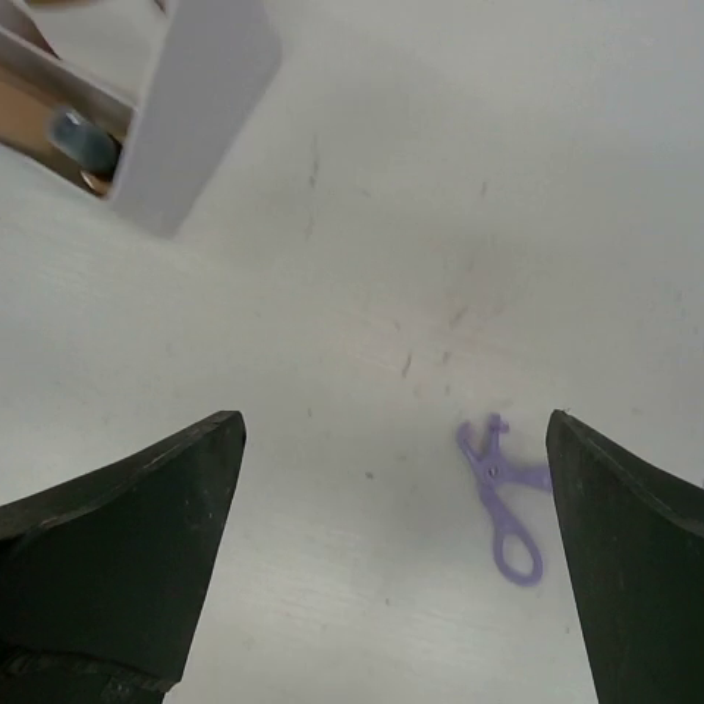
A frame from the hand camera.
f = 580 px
side offset from the jaws to the white compartment box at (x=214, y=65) = 10.8 cm to the left.
required lateral move for the purple scissor-shaped eyelash curler = Right.
the purple scissor-shaped eyelash curler depth estimate = 33.5 cm.
